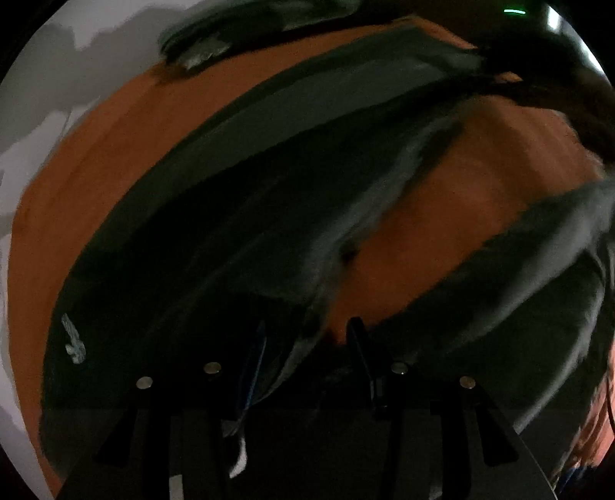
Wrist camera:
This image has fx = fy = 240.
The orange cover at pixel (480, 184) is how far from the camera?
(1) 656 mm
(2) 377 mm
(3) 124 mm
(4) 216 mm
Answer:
(4) 216 mm
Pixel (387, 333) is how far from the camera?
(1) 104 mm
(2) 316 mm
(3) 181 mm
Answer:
(3) 181 mm
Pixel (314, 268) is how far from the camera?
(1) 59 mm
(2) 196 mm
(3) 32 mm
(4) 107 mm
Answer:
(2) 196 mm
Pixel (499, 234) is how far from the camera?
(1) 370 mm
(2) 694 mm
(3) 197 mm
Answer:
(3) 197 mm
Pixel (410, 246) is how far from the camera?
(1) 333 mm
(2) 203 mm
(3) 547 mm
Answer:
(2) 203 mm
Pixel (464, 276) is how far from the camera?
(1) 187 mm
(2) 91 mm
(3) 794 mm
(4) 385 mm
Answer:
(1) 187 mm
